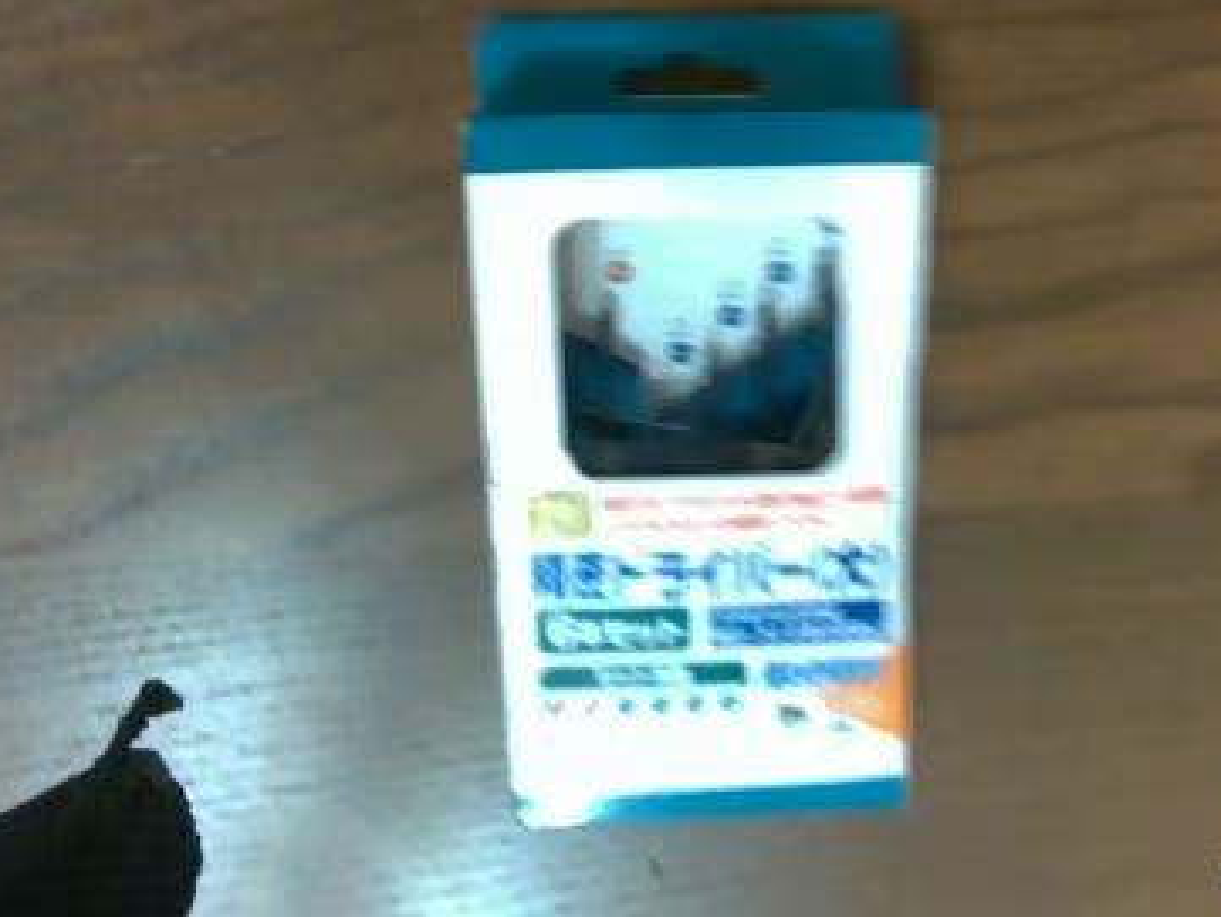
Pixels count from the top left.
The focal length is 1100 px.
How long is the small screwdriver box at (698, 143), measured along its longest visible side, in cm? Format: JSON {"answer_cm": 14.7}
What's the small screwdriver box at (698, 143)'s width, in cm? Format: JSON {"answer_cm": 7.5}
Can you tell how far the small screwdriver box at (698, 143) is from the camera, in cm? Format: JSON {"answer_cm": 18.0}
